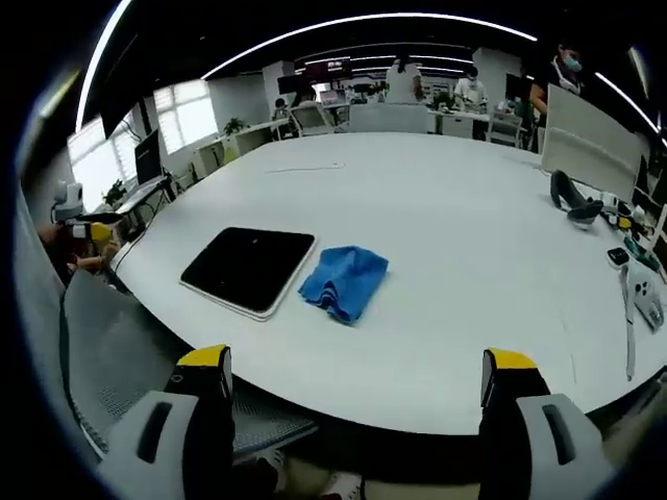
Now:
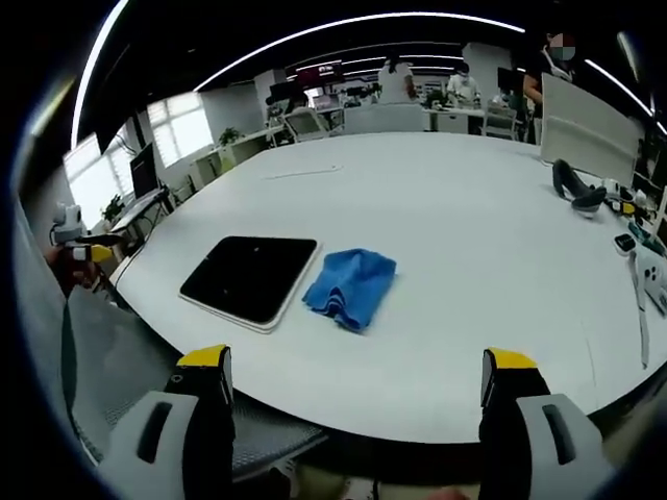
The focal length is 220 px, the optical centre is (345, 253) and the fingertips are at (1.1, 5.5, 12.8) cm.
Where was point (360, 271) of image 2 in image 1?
[354, 267]
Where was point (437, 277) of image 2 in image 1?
[427, 277]
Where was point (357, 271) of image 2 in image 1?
[351, 266]
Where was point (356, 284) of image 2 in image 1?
[349, 279]
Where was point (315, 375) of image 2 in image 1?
[307, 363]
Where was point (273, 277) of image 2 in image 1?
[271, 269]
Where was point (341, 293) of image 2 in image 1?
[334, 286]
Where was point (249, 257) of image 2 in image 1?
[248, 248]
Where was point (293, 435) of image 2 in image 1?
[282, 424]
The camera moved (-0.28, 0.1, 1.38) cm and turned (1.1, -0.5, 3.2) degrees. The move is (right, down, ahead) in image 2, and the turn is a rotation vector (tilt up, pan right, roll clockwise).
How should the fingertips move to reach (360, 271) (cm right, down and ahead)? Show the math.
Same point in image 1: (354, 267)
Lens distortion: small
Without the rotation = (354, 267) rotated by (-1.1, 0.5, -3.2) degrees = (357, 271)
Parallax in x = 357 − 360 = -3 px, too small to triangulate
Depth ≈ 25.1 cm
Right of the camera = (x − centre x) × depth ÷ focal length = (360 − 345) × 25.1 ÷ 220 = 1.7 cm
Down from the camera = (y − centre y) × depth ÷ focal length = (271 − 253) × 25.1 ÷ 220 = 2.1 cm
Offset = (right, down, depth) − fingertips = (1.7, 2.1, 25.1) − (1.1, 5.5, 12.8) = (0.6, -3.4, 12.3) cm
If I closed now, would that point be between the fingertips? no
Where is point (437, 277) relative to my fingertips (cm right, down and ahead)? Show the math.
Same point in image 1: (427, 277)
Lens distortion: small
Without the rotation = (427, 277) rotated by (-1.1, 0.5, -3.2) degrees = (431, 277)
Parallax in x = 431 − 437 = -6 px, too small to triangulate
Depth ≈ 24.7 cm
Right of the camera ≈ 11.1 cm
Down from the camera ≈ 2.9 cm
Offset = (right, down, depth) − fingertips = (11.1, 2.9, 24.7) − (1.1, 5.5, 12.8) = (10.0, -2.6, 11.9) cm
If I closed now, would that point be between the fingertips? no
